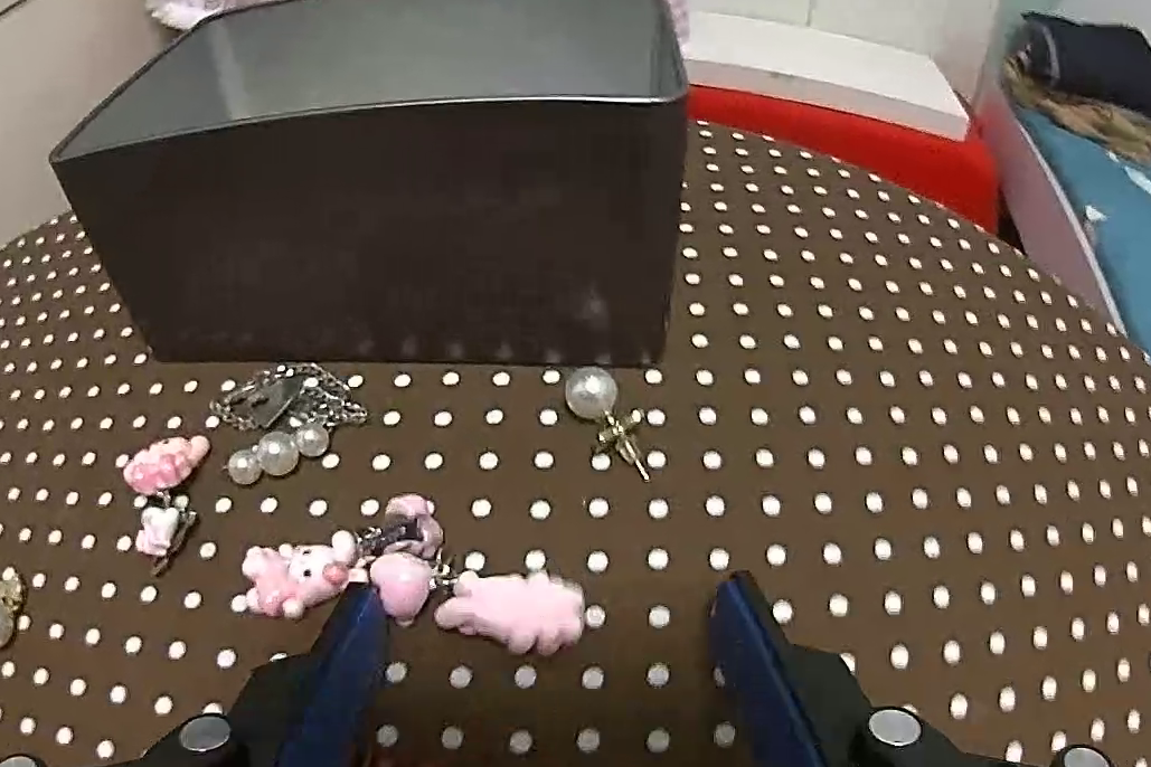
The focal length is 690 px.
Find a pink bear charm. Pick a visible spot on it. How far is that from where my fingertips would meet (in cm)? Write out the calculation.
Where the fingertips would meet: pixel (548, 623), depth ~ 12.9 cm
Pink bear charm: pixel (520, 613), depth ~ 12.0 cm
Forward = object depth - fingertip depth = 12.0 - 12.9 = -0.9 cm
Right of the fingertips ~ -0.5 cm
Down from the fingertips ~ -0.5 cm
Total distance = sqrt(forward**2 + right**2 + down**2) = sqrt((-0.9)**2 + (-0.5)**2 + (-0.5)**2) = 1.1 cm
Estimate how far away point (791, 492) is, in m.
0.140
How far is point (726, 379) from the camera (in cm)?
15.9
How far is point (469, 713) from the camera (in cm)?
11.5
